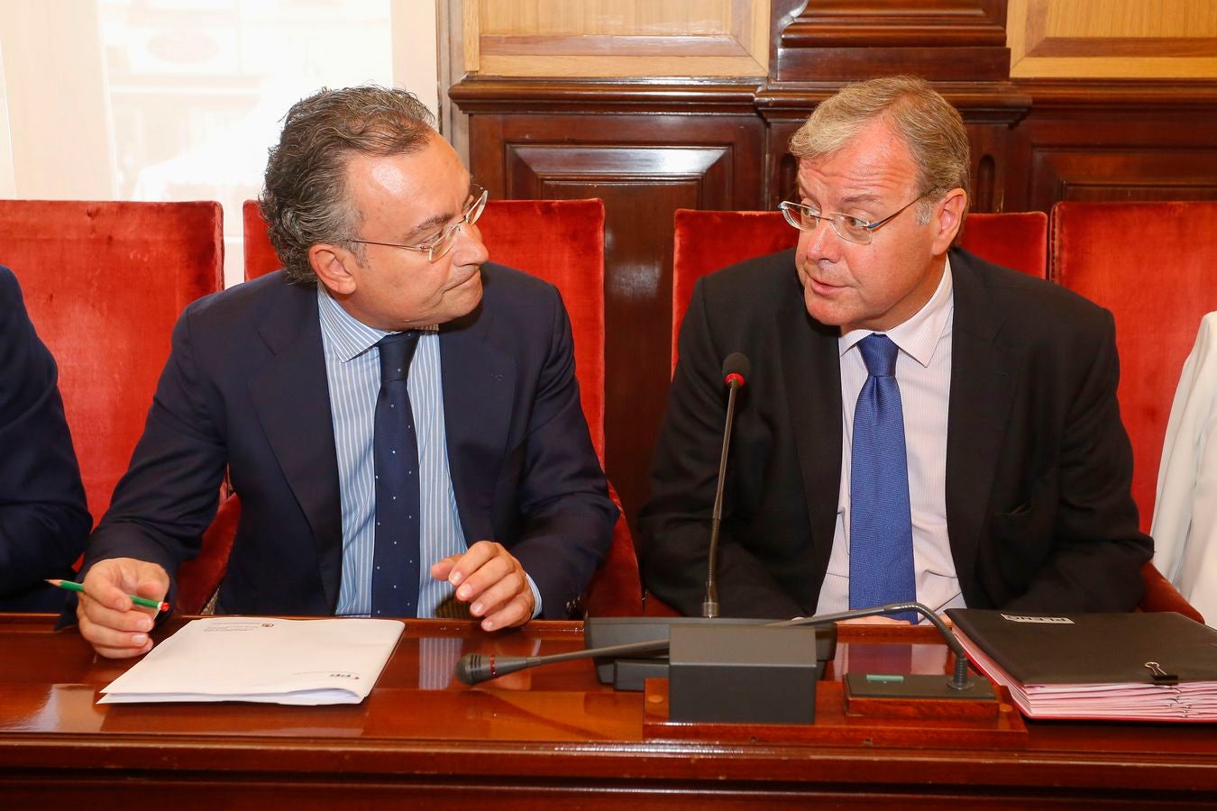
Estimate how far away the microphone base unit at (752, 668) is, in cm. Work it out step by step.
Edge pixels: (668, 674), (818, 674)
True size across the view ≈ 13.6 cm
Size in pixels = 818 − 668 = 150 px
Focal length ≈ 1080 px
Distance = focal length × true size ÷ size in pixels = 1080 × 13.6 ÷ 150 = 97.9 cm
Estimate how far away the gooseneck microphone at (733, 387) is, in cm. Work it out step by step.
Edge pixels: (736, 351), (713, 618)
True size across the view ≈ 31.9 cm
Size in pixels = √((736 − 713)² + (618 − 351)²) = 268 px
Distance = focal length × true size ÷ size in pixels = 1080 × 31.9 ÷ 268 = 128.6 cm
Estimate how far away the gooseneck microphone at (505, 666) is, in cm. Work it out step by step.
Edge pixels: (455, 667), (666, 652)
True size across the view ≈ 21.0 cm
Size in pixels = √((666 − 455)² + (667 − 652)²) = 212 px
Distance = focal length × true size ÷ size in pixels = 1080 × 21.0 ÷ 212 = 107.0 cm
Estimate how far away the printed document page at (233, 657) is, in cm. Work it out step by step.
Edge pixels: (98, 701), (404, 624)
True size across the view ≈ 32.5 cm
Size in pixels = √((404 − 98)² + (701 − 624)²) = 316 px
Distance = focal length × true size ÷ size in pixels = 1080 × 32.5 ÷ 316 = 111.1 cm
